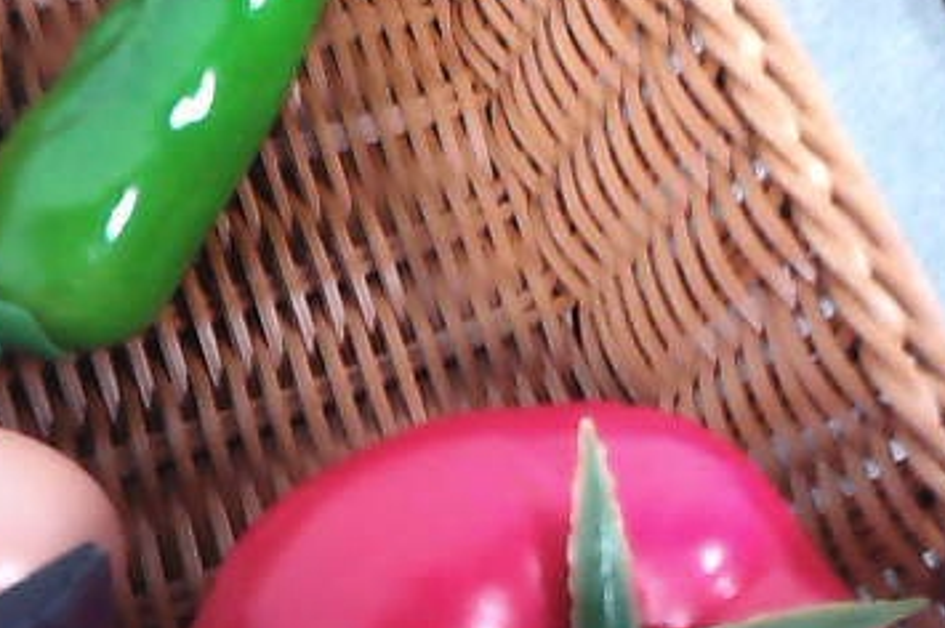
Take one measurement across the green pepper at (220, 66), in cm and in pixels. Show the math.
Real size ≈ 3.0 cm
Opposite edges: (115, 2), (281, 103)
Apparent size = √((281 - 115)² + (103 - 2)²) = 194 px
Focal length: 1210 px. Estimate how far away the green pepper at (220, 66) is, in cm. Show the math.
Distance from the camera = focal length × real size / apparent size = 1210 × 3.0 / 194 = 18.7 cm
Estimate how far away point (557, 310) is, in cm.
20.8
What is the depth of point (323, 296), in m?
0.207
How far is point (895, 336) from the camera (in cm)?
15.4
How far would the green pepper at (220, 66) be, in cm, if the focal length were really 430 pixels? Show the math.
Distance from the camera = focal length × real size / apparent size = 430 × 3.0 / 194 = 6.6 cm
